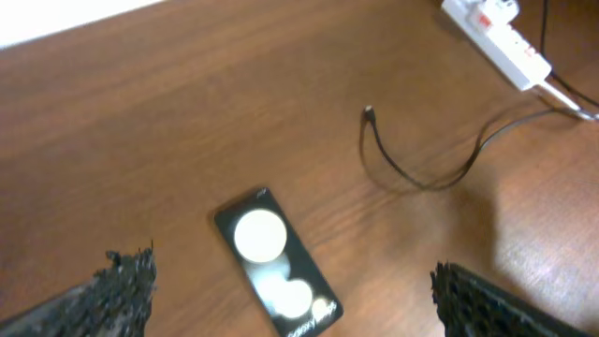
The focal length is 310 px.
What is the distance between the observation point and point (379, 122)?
42.3 centimetres

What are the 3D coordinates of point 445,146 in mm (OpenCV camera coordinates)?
(203, -32, 425)

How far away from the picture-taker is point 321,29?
0.471m

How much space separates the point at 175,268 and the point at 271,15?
15.03 inches

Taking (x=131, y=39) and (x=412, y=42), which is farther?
(x=412, y=42)

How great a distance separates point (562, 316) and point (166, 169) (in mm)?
502

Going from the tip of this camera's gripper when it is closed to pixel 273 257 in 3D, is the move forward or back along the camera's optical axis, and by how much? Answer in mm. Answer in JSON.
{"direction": "forward", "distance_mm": 234}

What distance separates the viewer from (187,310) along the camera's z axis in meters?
0.304

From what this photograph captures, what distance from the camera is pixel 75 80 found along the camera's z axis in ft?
1.235

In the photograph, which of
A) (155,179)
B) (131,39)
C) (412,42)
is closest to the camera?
(155,179)

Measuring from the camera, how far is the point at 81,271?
302 mm

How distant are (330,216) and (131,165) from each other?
24.0cm

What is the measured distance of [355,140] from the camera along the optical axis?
0.406 meters

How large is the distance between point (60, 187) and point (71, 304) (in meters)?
0.338

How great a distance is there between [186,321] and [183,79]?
292mm

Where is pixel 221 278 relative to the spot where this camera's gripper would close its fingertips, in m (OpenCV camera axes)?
(-0.082, 0.081, 0.224)

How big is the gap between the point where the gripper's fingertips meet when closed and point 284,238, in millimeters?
247

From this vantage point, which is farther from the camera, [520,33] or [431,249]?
[520,33]

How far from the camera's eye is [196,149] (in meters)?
0.368

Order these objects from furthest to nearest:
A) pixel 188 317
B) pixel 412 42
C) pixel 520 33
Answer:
pixel 520 33
pixel 412 42
pixel 188 317

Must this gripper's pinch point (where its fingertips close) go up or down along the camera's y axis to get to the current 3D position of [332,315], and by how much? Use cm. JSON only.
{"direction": "down", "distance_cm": 12.1}

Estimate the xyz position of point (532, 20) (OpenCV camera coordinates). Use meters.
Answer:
(0.432, -0.277, 0.559)

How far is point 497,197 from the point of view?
0.407 m

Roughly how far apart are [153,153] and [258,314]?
8.55 inches

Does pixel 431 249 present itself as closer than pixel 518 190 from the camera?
Yes

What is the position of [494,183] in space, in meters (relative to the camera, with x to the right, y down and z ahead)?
(0.267, 0.020, 0.414)

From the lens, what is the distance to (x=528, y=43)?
1.752 feet
